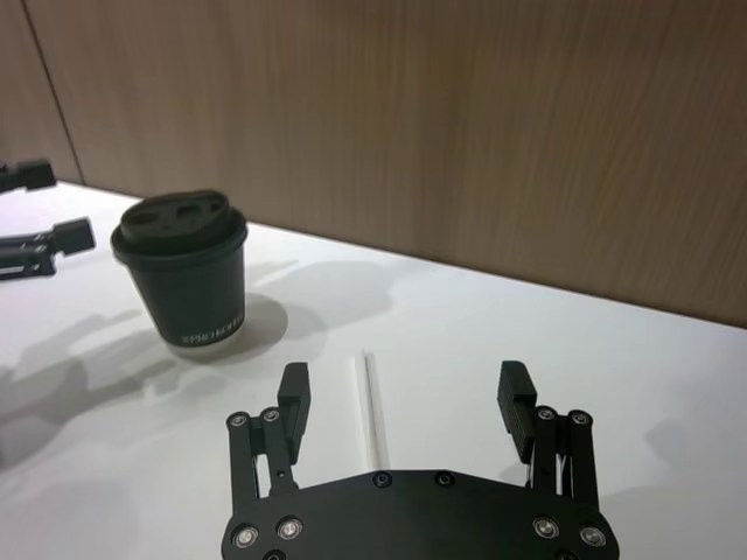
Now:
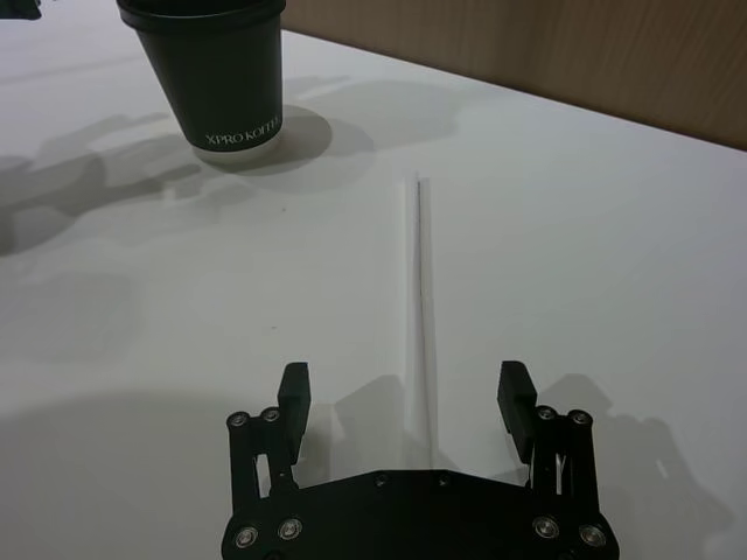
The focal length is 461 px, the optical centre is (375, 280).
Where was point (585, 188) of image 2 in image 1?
[500, 346]
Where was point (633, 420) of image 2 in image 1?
out of view
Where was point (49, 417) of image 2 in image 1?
out of view
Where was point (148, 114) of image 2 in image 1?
[123, 312]
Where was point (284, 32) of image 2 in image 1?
hidden
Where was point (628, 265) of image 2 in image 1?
hidden
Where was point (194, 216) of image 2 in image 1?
[174, 411]
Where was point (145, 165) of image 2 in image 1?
[124, 364]
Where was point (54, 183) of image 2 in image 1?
[38, 392]
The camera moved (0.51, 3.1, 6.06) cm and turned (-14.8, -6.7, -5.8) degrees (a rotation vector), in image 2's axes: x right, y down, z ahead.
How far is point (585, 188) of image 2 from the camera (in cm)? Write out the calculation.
Match in image 1: (500, 346)
Lens distortion: small
Without the rotation = (500, 346) rotated by (14.8, 6.7, 5.8) degrees = (558, 242)
Shift in y = 242 - 188 = 54 px
Pixels from centre = 242 - 280 = -38 px
Depth = (focal length · move down - pixels from centre · move ahead) / shift = (461 · 3.1 - (-38) · 6.06) / 54 = (1429.1 - (-230.28)) / 54 = 1659.38 / 54 = 30.7 cm
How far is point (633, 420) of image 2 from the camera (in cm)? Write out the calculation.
Match in image 1: out of view, so can't triangulate
Depth ≈ 19.4 cm
